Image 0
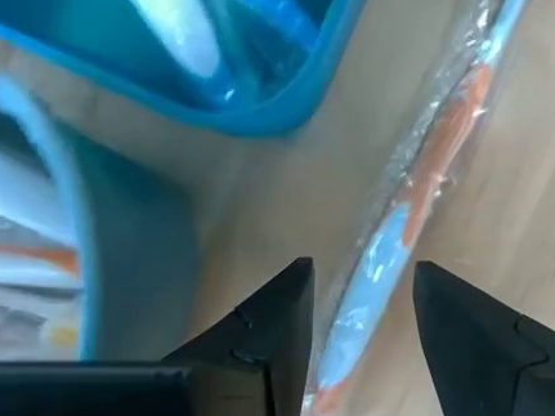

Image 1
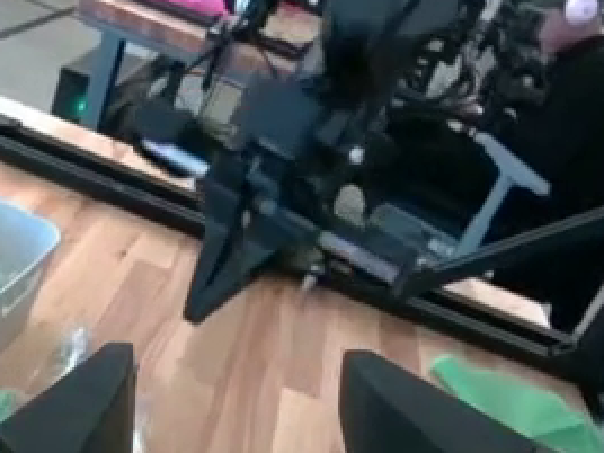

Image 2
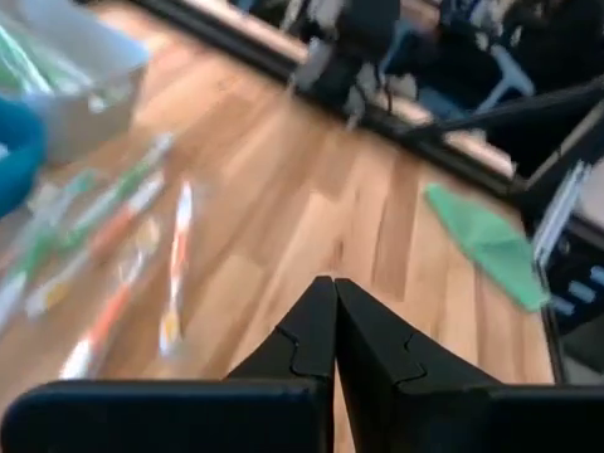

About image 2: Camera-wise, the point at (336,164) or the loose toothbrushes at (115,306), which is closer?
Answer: loose toothbrushes at (115,306)
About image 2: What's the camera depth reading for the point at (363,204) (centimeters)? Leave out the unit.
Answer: 51.5
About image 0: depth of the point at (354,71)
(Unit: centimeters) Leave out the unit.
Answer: 12.9
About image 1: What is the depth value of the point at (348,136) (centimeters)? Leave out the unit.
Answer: 38.5
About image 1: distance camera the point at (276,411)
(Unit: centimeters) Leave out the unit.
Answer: 58.4
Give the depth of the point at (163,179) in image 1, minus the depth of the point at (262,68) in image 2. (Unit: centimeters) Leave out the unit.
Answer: 21.6
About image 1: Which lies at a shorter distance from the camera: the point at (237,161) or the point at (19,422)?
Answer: point at (19,422)
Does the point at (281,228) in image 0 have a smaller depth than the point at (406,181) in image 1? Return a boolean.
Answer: True
